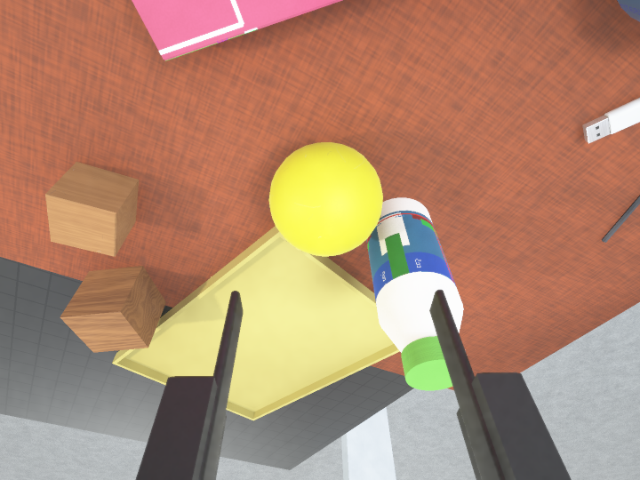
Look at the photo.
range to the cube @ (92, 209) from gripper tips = 16 centimetres
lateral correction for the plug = right by 17 centimetres
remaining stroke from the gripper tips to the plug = 11 centimetres
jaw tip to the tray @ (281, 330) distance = 22 centimetres
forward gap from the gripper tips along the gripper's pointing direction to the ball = 6 centimetres
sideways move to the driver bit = right by 21 centimetres
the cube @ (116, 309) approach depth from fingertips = 8 centimetres
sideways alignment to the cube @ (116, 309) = left by 15 centimetres
